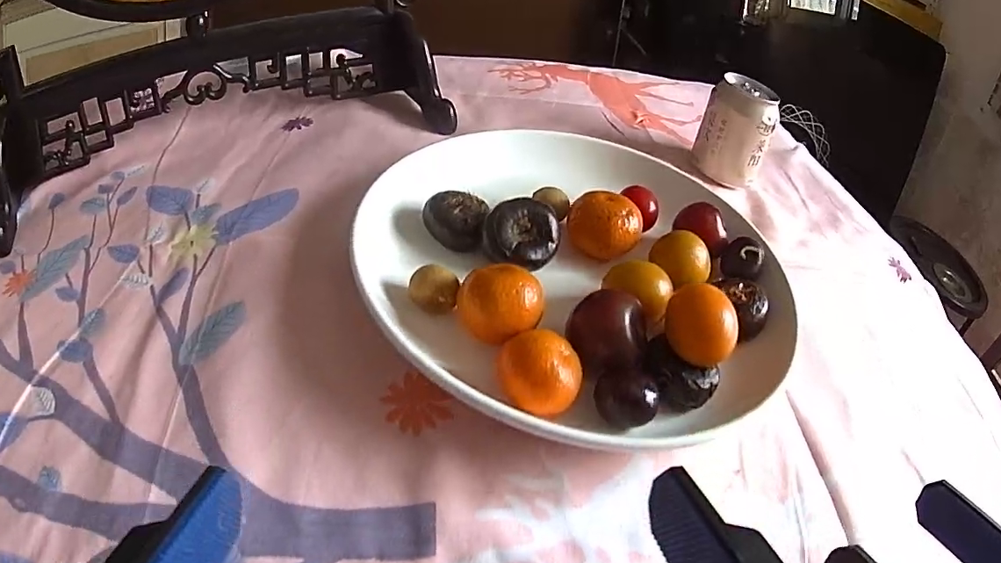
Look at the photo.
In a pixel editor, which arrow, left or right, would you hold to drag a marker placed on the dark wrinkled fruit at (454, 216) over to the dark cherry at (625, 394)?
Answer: Right.
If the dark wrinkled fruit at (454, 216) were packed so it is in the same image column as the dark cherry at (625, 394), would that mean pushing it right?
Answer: Yes.
